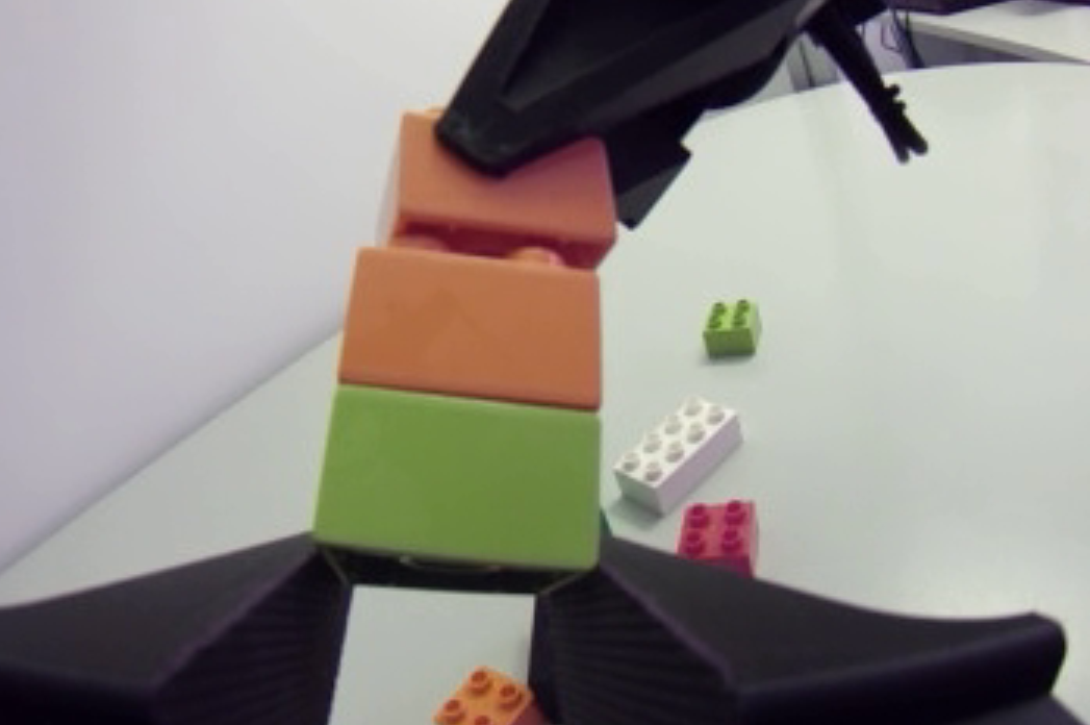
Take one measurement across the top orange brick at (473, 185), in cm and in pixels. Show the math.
Actual span ≈ 3.1 cm
Edge pixels: (395, 174), (611, 205)
Span in pixels = √((611 − 395)² + (205 − 174)²) = 218 px
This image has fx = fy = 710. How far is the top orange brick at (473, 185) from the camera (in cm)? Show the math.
Depth = focal length × actual span / span in pixels = 710 × 3.1 / 218 = 10.1 cm
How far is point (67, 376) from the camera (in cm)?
60.7
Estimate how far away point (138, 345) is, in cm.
64.4
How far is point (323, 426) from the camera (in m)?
0.562
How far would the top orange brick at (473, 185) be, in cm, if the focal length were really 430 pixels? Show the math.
Depth = focal length × actual span / span in pixels = 430 × 3.1 / 218 = 6.1 cm
